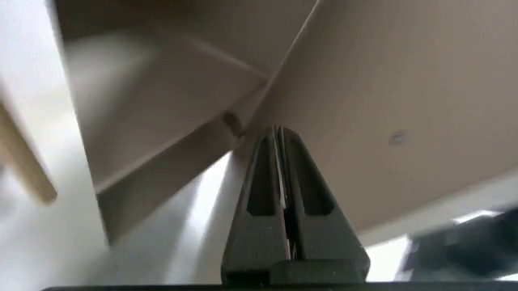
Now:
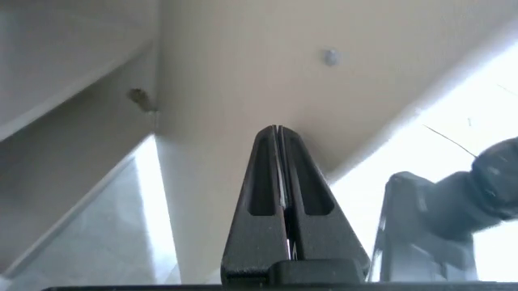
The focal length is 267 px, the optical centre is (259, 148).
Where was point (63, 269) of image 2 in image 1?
[136, 261]
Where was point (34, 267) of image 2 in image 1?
[115, 253]
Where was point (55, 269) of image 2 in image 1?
[130, 259]
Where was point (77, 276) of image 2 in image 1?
[145, 269]
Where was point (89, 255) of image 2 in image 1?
[157, 253]
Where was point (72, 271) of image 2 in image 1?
[142, 264]
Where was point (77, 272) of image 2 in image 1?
[146, 266]
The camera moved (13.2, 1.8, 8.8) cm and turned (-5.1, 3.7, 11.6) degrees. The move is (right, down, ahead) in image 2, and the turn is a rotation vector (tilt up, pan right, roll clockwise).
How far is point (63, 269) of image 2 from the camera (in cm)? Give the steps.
Match in image 1: (136, 261)
Lens distortion: small
With the camera's turn undone = (136, 261) rotated by (5.1, -3.7, -11.6) degrees = (143, 260)
Disparity in x = 143 - 63 = 80 px
Pixels from centre = 143 - 259 = -116 px
Depth = (focal length × move right - pixels from centre × move ahead) / disparity = (267 × 13.2 - (-116) × 8.8) / 80 = (3524.4 - (-1020.8)) / 80 = 4545.2 / 80 = 56.8 cm
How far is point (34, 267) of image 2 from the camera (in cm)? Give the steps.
Match in image 1: (115, 253)
Lens distortion: small
With the camera's turn undone = (115, 253) rotated by (5.1, -3.7, -11.6) degrees = (120, 258)
Disparity in x = 120 - 34 = 86 px
Pixels from centre = 120 - 259 = -139 px
Depth = (focal length × move right - pixels from centre × move ahead) / disparity = (267 × 13.2 - (-139) × 8.8) / 86 = (3524.4 - (-1223.2)) / 86 = 4747.6 / 86 = 55.2 cm
